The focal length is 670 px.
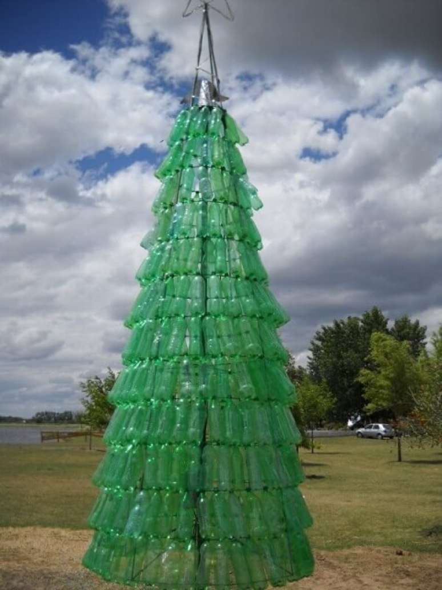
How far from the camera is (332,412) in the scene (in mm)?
70188

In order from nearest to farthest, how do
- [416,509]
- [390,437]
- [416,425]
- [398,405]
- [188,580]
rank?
[188,580]
[416,425]
[416,509]
[398,405]
[390,437]

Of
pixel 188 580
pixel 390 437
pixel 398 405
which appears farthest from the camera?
pixel 390 437

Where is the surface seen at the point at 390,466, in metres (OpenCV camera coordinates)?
(7.95, 8.00, 31.45)

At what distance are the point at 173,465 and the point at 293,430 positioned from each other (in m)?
1.23

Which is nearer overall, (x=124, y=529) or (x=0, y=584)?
(x=124, y=529)

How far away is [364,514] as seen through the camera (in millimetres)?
16781

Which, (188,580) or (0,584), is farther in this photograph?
(0,584)

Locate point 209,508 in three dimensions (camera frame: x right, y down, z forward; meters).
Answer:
(-0.10, 1.87, 5.91)

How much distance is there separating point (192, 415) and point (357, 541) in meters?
8.68

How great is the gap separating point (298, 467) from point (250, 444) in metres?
0.81

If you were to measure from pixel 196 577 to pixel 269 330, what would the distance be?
2.32 m

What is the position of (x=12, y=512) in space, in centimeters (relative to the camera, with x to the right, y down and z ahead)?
(-518, 541, 1673)

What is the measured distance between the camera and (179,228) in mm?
6617

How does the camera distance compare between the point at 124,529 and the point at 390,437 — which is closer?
the point at 124,529

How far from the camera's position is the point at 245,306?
20.8 feet

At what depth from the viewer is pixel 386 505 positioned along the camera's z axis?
18406 mm

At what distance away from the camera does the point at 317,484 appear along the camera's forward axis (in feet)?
78.1

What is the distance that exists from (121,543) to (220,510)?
3.25 feet

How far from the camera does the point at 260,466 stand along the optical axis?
19.7ft

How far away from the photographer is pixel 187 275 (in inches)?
254

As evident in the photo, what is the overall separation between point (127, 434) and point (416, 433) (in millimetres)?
9298

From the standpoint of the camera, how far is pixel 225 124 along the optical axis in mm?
7117
